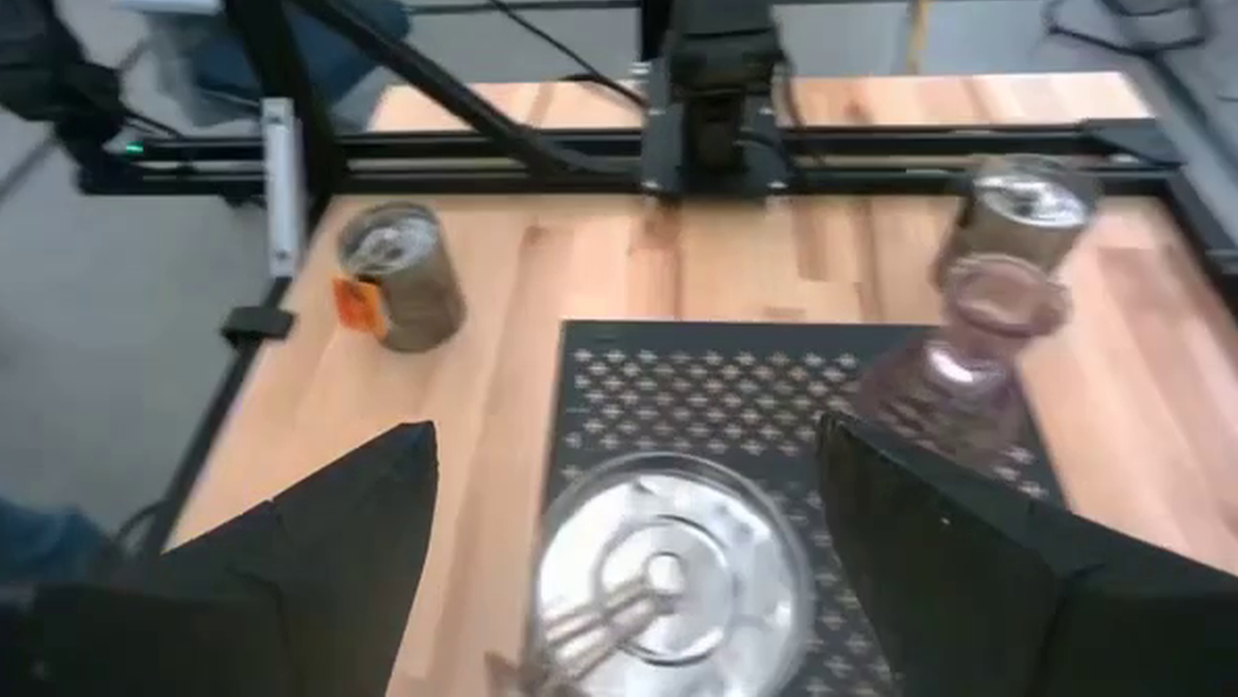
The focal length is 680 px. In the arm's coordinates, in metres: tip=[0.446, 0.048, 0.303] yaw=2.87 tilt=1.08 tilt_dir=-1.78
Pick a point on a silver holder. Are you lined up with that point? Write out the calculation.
Silver holder: pixel (668, 561)
Spot straight below the gripper: (643, 624)
Gap right in the image ≈ 0.008 m
Gap up in the image ≈ 0.017 m
Image right, in the arm's axes = (cos(yaw), sin(yaw)) = (cos(2.87), sin(2.87)) = (-0.963, 0.268)
Image up, in the arm's axes = (-sin(yaw), cos(yaw)) = (-0.268, -0.963)
Move = gap right * image right + gap up * image up = 0.008 * (-0.963, 0.268) + 0.017 * (-0.268, -0.963) = (-0.012, -0.014) m
New position = tip + move = (0.446, 0.048) + (-0.012, -0.014) = (0.434, 0.034) m
Distance to move = sqrt((-0.012)^2 + (-0.014)^2) = 0.018 m
Lined up (within 0.02 m)? 0.018 < 0.02, so yes
